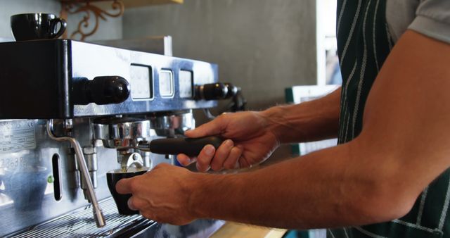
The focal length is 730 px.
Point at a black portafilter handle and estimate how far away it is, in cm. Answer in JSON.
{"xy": [183, 145], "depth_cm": 126.5}
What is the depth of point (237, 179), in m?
1.05
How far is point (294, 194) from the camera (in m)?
0.99
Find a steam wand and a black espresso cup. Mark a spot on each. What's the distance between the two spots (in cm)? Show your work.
Steam wand: pixel (84, 171), depth ≈ 119.7 cm
Black espresso cup: pixel (36, 26), depth ≈ 117.6 cm
Gap in the image plane ≈ 24.6 cm
Depth gap = 119.7 − 117.6 = 2.1 cm
Total distance = √(gap in the image plane² + depth gap²) = √(24.6² + 2.1²) = 24.7 cm
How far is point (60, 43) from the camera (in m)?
1.12
